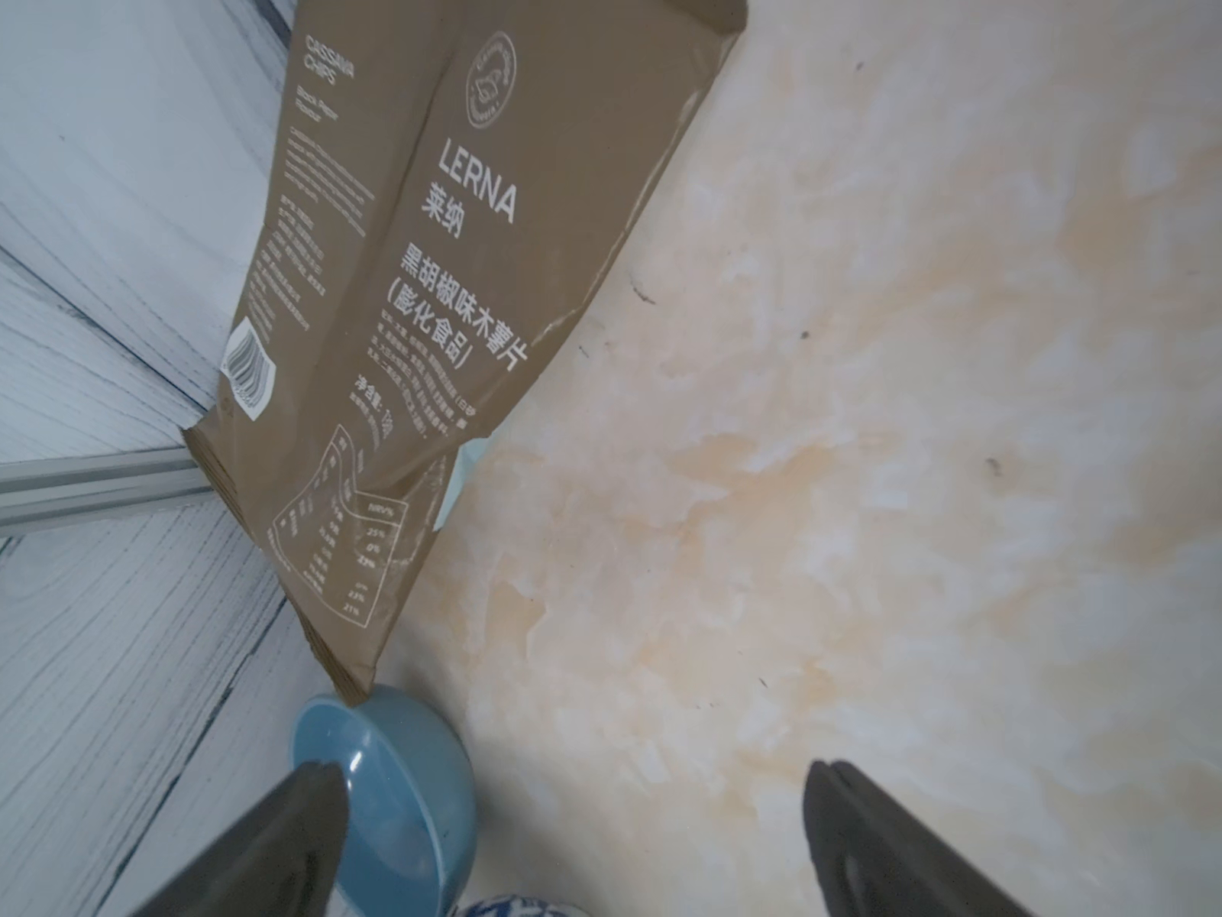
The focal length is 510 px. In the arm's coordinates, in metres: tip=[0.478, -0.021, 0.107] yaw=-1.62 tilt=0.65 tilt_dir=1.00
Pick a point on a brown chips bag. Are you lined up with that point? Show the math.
Brown chips bag: pixel (443, 261)
Where the gripper would land if lowered straight down: (707, 607)
Offset right in the image: about -0.094 m
Offset up in the image: about 0.111 m
Image right, in the arm's axes = (cos(yaw), sin(yaw)) = (cos(-1.62), sin(-1.62)) = (-0.049, -0.999)
Image up, in the arm's axes = (-sin(yaw), cos(yaw)) = (0.999, -0.049)
Move = offset right * image right + offset up * image up = -0.094 * (-0.049, -0.999) + 0.111 * (0.999, -0.049) = (0.115, 0.088) m
New position = tip + move = (0.478, -0.021) + (0.115, 0.088) = (0.593, 0.067) m
Length of the move = sqrt(0.115^2 + 0.088^2) = 0.145 m
Lined up (within 0.02 m)? 0.145 >= 0.02, so no
